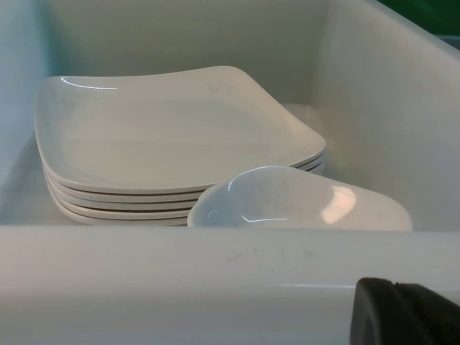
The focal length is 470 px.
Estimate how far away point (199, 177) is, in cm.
37.3
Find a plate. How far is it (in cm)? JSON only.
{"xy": [195, 119], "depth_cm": 46.9}
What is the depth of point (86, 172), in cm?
36.7
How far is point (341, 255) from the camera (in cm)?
14.3
